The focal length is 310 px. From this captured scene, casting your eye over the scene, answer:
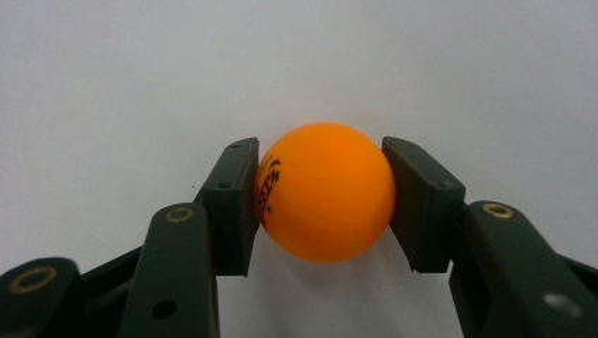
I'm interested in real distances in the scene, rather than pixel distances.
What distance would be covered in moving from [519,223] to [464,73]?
2.89 inches

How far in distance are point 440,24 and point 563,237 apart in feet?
0.299

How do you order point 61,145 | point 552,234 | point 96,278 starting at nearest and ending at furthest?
point 96,278, point 552,234, point 61,145

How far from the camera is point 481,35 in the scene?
12.0cm

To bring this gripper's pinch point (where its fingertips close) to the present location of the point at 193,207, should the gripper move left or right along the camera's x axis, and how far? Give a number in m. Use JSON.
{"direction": "left", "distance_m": 0.035}

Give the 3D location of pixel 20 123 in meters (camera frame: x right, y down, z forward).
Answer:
(-0.120, -0.020, 0.131)

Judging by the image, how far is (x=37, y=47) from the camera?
0.136m

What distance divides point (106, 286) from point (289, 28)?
111mm

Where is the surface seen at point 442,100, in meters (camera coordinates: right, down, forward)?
(0.055, -0.026, 0.118)

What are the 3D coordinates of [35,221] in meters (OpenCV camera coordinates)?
(-0.107, 0.022, 0.124)

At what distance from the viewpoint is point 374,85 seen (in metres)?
0.121

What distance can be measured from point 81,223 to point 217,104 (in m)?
0.073

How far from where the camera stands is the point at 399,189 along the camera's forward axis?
0.294ft

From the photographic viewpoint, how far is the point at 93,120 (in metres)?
0.129

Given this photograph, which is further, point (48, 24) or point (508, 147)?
point (48, 24)

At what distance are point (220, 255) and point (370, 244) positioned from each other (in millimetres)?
41

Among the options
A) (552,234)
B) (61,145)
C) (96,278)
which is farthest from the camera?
(61,145)

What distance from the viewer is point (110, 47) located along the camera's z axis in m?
0.133

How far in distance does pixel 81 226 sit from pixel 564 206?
0.183 metres

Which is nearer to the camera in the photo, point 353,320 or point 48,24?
point 353,320

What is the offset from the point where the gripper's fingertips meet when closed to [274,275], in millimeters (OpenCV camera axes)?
(-18, 33, 1)

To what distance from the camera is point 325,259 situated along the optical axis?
0.284 ft

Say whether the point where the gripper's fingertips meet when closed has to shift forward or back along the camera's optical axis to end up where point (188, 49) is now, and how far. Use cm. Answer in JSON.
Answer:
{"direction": "forward", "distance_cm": 1.8}

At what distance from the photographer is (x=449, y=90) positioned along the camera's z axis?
11.8 cm

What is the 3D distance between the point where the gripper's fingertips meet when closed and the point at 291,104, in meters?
0.036

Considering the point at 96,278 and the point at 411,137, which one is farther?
the point at 411,137

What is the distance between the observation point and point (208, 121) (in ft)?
0.408
